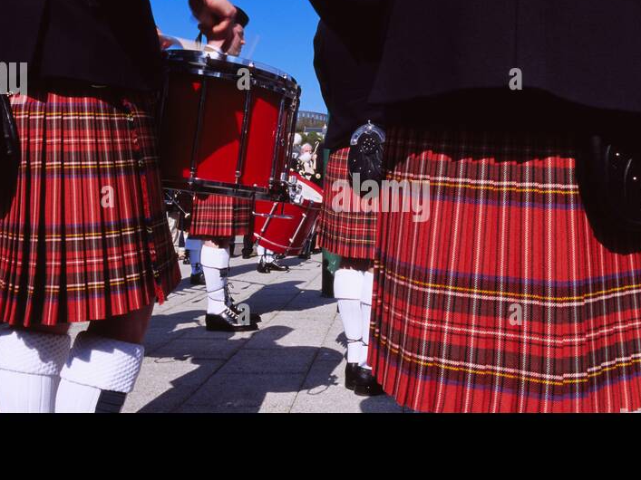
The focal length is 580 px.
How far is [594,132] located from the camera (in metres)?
1.08

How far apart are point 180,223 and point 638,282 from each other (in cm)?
951

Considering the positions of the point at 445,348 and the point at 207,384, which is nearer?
the point at 445,348

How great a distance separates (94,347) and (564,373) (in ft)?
4.22

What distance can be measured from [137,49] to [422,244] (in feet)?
3.53

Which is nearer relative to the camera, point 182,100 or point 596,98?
point 596,98

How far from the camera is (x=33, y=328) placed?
175cm

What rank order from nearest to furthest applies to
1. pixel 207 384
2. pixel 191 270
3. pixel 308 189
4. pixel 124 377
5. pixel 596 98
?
pixel 596 98 → pixel 124 377 → pixel 207 384 → pixel 308 189 → pixel 191 270

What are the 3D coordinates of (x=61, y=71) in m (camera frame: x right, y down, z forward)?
(-0.68, -0.45, 1.62)

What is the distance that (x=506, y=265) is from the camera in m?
1.14

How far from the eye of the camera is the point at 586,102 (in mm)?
1025

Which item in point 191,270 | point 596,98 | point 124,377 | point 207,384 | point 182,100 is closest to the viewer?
point 596,98

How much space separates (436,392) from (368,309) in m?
1.77

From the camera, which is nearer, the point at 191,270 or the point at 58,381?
the point at 58,381

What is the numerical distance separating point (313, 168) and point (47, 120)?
1008 cm

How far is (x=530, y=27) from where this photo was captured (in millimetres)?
1056

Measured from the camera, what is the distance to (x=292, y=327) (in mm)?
4843

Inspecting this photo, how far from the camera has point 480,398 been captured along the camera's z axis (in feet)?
3.76

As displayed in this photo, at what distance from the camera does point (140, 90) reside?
5.73ft

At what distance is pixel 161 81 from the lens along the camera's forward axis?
194cm

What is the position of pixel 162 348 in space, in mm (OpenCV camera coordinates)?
(-1057, 737, 4076)

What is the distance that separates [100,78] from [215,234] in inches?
126

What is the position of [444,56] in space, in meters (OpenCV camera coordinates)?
(0.25, -0.36, 1.13)
